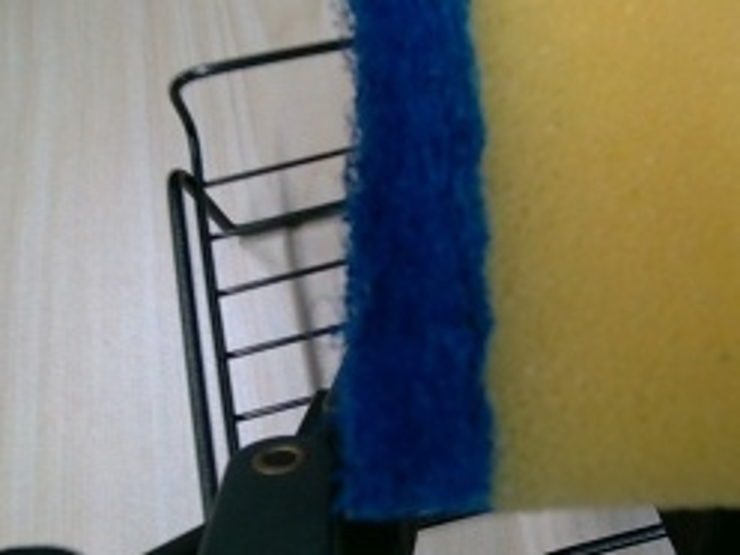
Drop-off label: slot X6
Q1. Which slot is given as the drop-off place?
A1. X6

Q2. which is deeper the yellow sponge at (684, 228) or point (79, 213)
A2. The more distant is point (79, 213).

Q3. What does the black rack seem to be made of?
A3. Metal wire

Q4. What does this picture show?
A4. A close view of a yellow sponge with a blue scouring layer, in front of a black wire rack on a pale wood-grain surface.

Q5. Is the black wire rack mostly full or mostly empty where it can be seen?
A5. Mostly empty

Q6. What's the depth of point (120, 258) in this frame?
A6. Its depth is about 238 millimeters.

